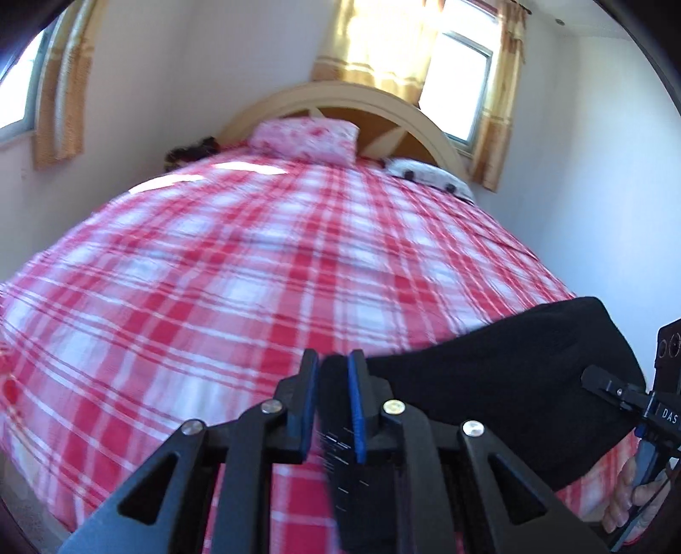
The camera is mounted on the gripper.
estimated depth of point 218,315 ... 0.28 m
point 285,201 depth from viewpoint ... 0.61 m
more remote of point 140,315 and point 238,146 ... point 238,146
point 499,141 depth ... 1.39 m
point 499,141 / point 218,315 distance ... 2.07 m
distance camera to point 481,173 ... 1.60 m
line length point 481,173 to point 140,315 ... 2.11 m
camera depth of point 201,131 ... 1.47 m
